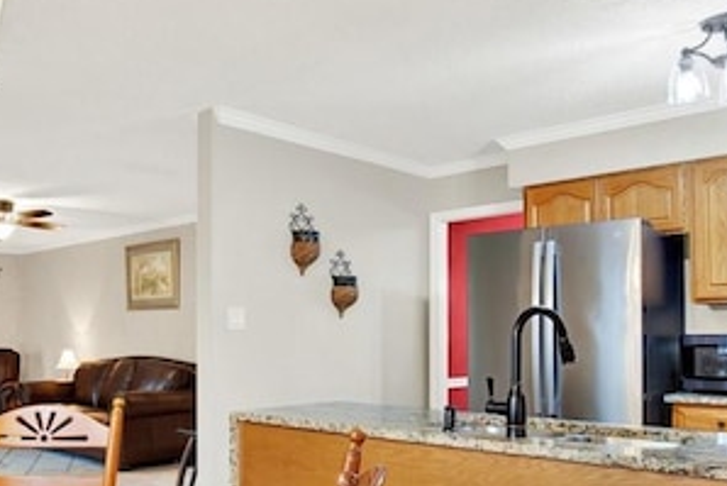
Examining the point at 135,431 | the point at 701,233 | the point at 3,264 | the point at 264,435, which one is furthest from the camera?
the point at 3,264

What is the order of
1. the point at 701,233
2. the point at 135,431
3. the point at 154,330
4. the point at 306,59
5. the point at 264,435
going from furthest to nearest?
the point at 154,330 > the point at 135,431 > the point at 701,233 > the point at 306,59 > the point at 264,435

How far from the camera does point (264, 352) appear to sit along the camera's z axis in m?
4.04

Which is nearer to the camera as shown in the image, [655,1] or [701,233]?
[655,1]

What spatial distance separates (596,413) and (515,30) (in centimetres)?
192

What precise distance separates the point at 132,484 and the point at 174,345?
2.10 metres

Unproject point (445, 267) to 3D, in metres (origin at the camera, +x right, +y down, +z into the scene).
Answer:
(0.55, 0.20, 5.52)

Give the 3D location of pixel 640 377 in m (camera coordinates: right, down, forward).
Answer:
(1.31, 0.68, 3.82)

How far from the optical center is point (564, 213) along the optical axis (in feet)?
15.1

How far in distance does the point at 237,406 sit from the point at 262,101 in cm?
162

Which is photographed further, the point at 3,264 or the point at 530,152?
the point at 3,264

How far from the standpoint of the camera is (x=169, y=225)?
7464 mm

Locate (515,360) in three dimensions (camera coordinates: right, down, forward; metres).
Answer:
(0.43, 0.36, 2.25)

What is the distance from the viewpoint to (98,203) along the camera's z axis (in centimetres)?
642

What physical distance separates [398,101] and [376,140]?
734 mm

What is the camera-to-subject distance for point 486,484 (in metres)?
2.13

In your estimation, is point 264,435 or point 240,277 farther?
point 240,277

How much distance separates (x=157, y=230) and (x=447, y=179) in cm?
348

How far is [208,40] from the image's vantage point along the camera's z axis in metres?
3.05

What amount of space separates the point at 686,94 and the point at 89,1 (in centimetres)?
225

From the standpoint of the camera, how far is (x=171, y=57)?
319 cm

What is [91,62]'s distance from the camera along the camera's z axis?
3175mm

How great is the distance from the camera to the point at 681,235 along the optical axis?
4325 mm
